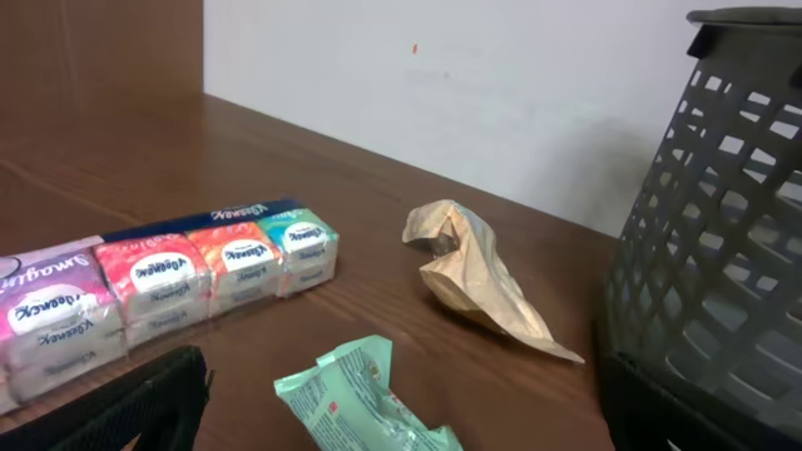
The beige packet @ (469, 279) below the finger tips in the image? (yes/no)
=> No.
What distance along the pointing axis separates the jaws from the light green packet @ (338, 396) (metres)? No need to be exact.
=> 0.10 metres more.
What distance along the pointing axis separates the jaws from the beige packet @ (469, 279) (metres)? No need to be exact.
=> 0.22 metres more.
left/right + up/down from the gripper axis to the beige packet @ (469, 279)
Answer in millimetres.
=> In the end effector's frame, pointing the fingers straight at the beige packet @ (469, 279) calls for a shift of 55 millimetres to the right and 119 millimetres down.
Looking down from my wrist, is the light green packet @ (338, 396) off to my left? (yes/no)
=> Yes.
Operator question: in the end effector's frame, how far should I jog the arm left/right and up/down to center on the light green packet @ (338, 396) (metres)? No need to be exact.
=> Move 0.04 metres to the left and 0.12 metres down.
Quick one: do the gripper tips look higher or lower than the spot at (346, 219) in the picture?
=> The gripper tips are lower in the picture.
